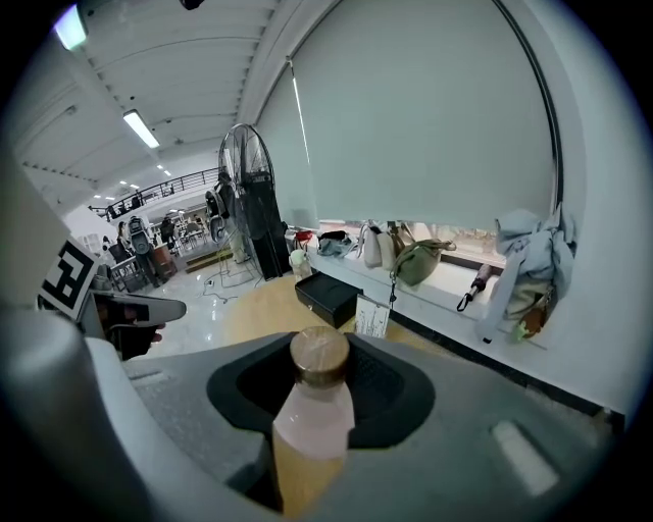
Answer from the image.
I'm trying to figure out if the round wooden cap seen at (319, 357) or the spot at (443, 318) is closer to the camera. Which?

The round wooden cap seen at (319, 357).

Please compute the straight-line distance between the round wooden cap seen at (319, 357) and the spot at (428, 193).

93.9 centimetres.

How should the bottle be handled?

Grip it gently and keep it upright.

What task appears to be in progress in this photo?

The gripper appears to be grasping or positioning a bottle above a table.

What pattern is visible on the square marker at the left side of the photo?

The marker bears a blocky black-and-white pattern.

